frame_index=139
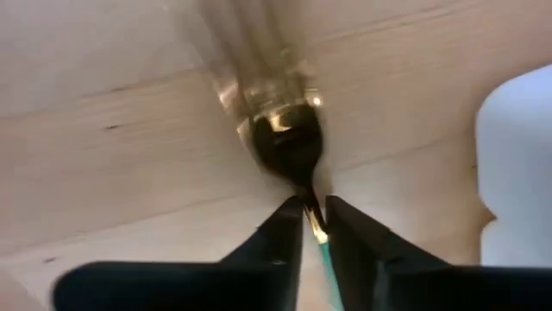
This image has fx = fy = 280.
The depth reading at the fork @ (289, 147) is 9.1 cm.
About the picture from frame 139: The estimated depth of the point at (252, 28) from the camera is 7.3 cm.
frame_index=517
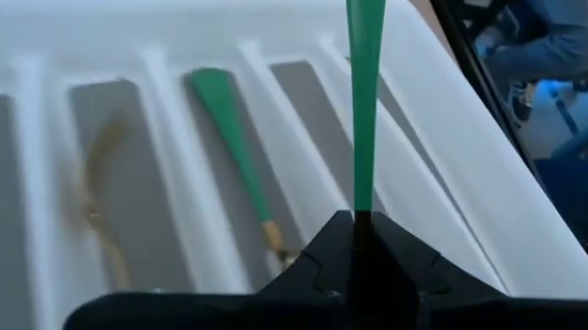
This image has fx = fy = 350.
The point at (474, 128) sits 22.4 cm from the camera.
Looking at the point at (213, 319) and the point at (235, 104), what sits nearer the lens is the point at (213, 319).
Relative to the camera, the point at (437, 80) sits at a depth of 24.4 cm.
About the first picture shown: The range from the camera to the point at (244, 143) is 8.9 cm.
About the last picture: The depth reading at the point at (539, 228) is 19.6 cm.
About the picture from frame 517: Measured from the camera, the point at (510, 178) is 20.7 cm away.
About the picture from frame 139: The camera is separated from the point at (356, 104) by 8.9 cm.
